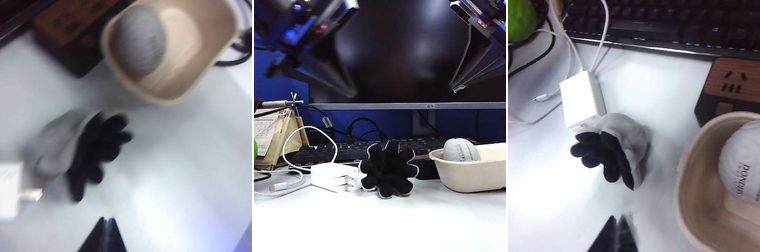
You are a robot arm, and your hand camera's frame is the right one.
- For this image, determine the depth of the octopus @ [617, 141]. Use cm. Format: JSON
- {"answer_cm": 21.4}
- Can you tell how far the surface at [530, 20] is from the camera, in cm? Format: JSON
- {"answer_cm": 38.1}
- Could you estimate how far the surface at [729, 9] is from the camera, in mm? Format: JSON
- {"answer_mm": 245}
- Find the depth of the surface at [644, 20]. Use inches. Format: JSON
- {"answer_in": 11.4}
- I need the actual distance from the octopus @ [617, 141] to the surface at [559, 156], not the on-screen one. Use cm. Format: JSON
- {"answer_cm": 13.3}
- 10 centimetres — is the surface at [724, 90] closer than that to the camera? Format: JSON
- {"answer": false}
